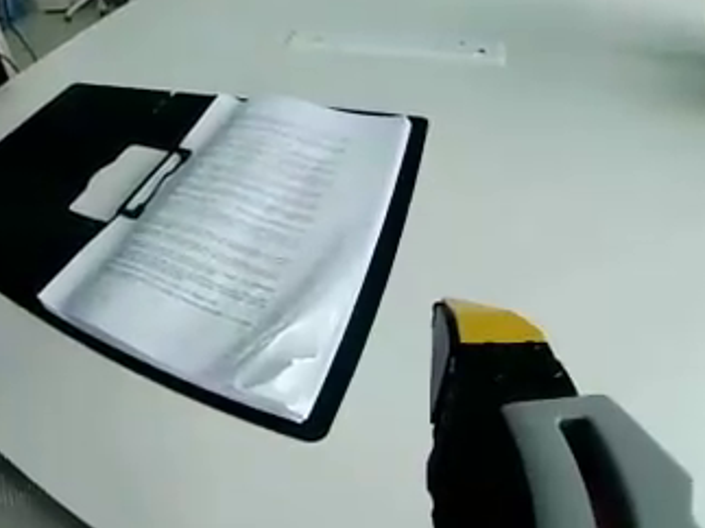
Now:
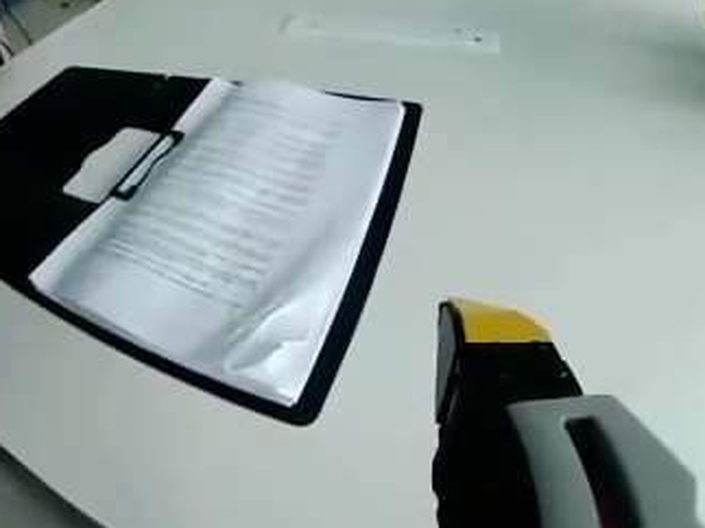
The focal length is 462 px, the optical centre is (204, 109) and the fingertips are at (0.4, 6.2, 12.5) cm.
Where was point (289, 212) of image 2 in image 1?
[296, 229]
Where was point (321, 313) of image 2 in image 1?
[331, 330]
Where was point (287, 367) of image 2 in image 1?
[297, 385]
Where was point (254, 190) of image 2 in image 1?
[261, 208]
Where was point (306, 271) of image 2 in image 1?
[314, 289]
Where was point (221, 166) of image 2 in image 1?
[228, 184]
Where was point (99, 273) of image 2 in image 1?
[107, 292]
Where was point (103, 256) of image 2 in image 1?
[111, 275]
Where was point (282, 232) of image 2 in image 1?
[290, 249]
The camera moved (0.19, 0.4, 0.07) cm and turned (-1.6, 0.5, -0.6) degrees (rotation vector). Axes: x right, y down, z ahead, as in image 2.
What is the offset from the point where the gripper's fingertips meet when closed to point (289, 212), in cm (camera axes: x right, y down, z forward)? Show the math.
Match in image 1: (296, 229)
Lens distortion: small
Corrected for the turn = (296, 229) rotated by (1.6, -0.5, 0.6) degrees = (290, 216)
Shift in y = 216 − 212 = 4 px, too small to triangulate
Depth ≈ 32.9 cm
Right of the camera ≈ 6.2 cm
Down from the camera ≈ 7.6 cm
Offset = (right, down, depth) − fingertips = (6.2, 7.6, 32.9) − (0.4, 6.2, 12.5) = (5.8, 1.4, 20.4) cm
Between the fingers? no
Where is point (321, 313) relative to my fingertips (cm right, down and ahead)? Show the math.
Match in image 1: (331, 330)
Lens distortion: too large to triangulate
Depth ≈ 25.1 cm
Right of the camera ≈ 7.0 cm
Down from the camera ≈ 12.2 cm
Offset = (right, down, depth) − fingertips = (7.0, 12.2, 25.1) − (0.4, 6.2, 12.5) = (6.6, 6.0, 12.6) cm
Between the fingers? no
